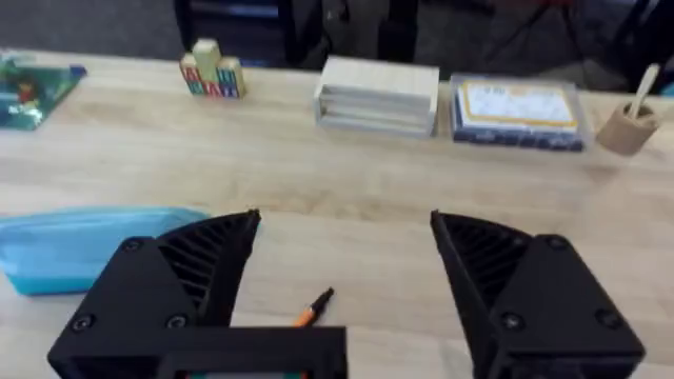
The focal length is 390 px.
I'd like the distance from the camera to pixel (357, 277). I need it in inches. 18 inches.
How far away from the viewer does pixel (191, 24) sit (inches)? 61 inches.
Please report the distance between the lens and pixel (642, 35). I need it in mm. 2077 millimeters.
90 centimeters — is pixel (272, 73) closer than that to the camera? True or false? True.
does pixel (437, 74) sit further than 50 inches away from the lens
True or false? False.
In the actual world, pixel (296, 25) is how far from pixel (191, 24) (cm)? 44 centimeters.
